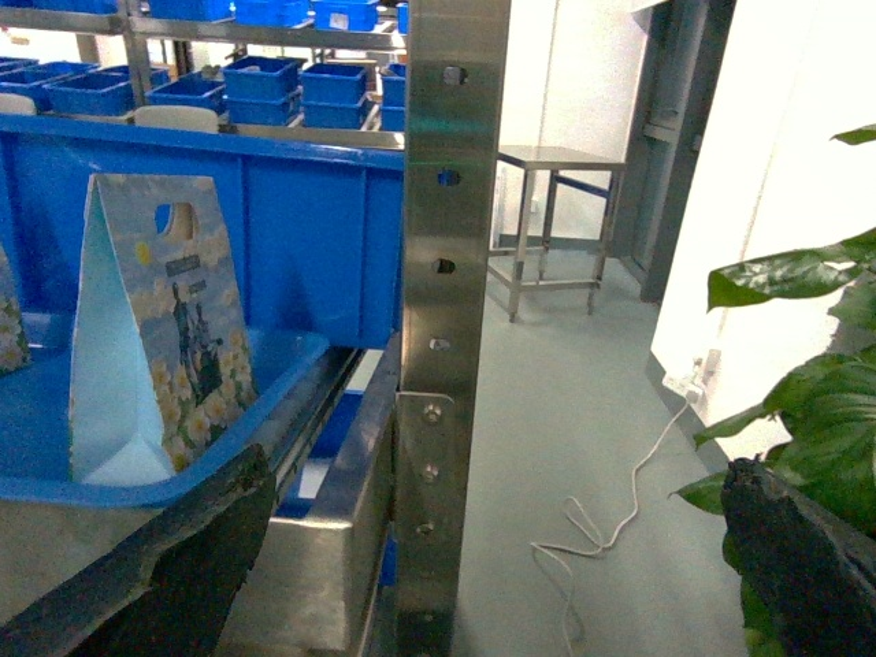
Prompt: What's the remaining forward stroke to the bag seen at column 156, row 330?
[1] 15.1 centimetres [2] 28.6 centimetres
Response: [1] 15.1 centimetres

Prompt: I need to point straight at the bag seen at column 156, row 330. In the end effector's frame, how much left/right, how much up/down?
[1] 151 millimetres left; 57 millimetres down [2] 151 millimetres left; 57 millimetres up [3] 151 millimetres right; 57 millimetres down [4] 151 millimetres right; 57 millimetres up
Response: [1] 151 millimetres left; 57 millimetres down

